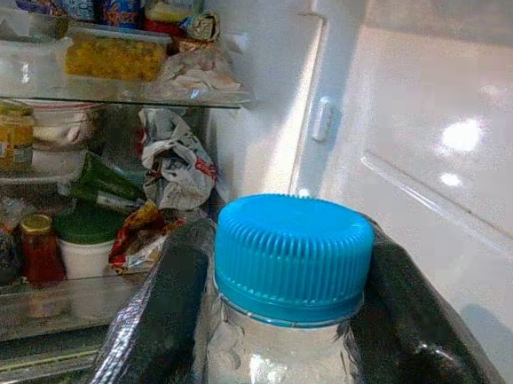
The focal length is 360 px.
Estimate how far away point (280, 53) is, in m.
0.371
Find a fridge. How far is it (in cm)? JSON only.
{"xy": [389, 108], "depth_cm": 23.3}
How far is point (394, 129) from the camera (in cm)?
22.9
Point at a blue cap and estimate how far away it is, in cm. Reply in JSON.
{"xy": [292, 256], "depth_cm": 6.0}
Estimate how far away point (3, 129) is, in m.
0.482
